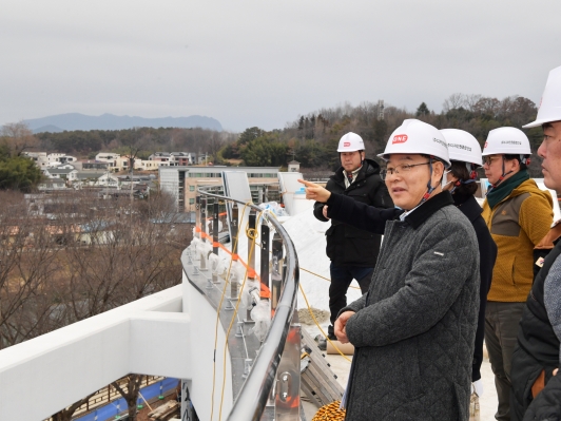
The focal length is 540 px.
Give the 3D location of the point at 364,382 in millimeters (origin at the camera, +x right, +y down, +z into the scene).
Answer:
(344, 706, 2226)

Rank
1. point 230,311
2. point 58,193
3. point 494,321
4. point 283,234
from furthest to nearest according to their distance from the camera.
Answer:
point 58,193 > point 230,311 > point 494,321 > point 283,234

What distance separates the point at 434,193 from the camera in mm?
2375

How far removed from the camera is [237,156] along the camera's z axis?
73525 millimetres

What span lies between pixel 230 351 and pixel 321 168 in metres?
52.9

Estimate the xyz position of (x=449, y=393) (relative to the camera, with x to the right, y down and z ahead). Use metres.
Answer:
(0.66, 0.71, 2.11)

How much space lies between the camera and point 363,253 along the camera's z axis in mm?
4973

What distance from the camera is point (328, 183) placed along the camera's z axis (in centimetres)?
528

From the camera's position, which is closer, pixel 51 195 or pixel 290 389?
pixel 290 389

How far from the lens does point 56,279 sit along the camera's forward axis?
3017 cm

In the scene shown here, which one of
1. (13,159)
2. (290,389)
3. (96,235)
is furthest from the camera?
(13,159)

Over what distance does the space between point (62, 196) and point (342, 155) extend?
35486mm

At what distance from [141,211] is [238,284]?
3330 cm

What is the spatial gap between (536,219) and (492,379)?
2.23 meters

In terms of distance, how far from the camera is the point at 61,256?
31846 mm

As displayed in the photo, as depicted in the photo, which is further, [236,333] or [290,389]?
[236,333]

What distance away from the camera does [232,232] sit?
18.6 feet

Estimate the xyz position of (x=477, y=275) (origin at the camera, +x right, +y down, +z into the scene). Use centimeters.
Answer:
(78, 26, 217)

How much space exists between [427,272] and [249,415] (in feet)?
3.43

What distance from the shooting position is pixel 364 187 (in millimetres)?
4985

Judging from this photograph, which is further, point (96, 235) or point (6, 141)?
point (6, 141)

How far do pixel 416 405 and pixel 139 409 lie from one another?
30.6 metres

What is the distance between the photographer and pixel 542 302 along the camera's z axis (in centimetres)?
168
